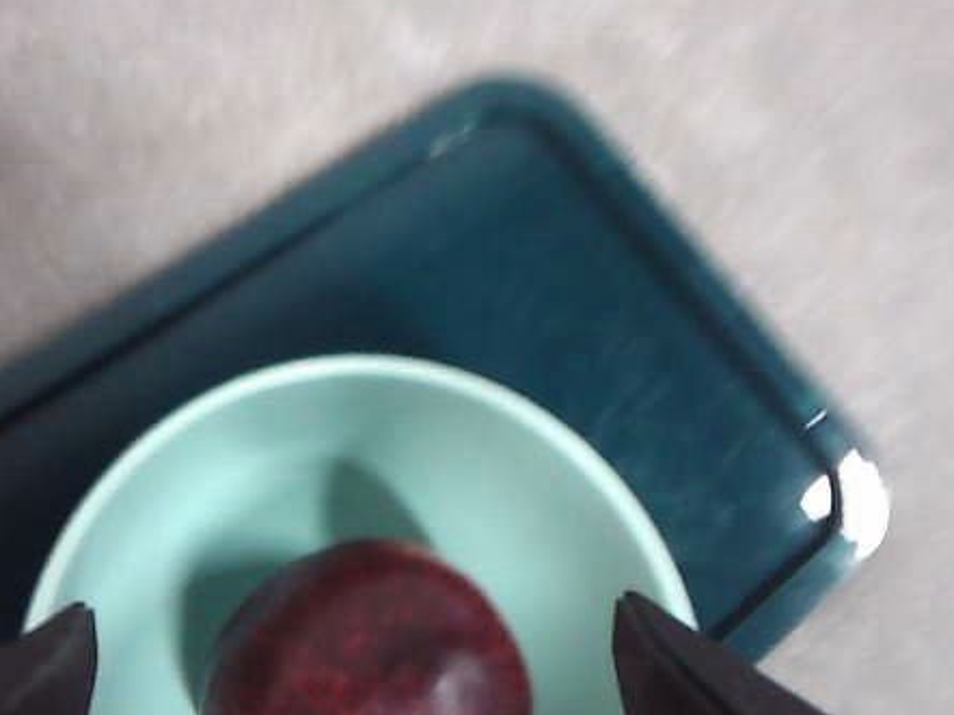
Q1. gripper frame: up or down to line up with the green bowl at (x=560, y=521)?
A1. Move the gripper down.

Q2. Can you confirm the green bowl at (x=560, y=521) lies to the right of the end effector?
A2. Yes.

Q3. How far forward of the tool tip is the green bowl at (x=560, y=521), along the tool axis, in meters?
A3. 0.074 meters from the fingertips.

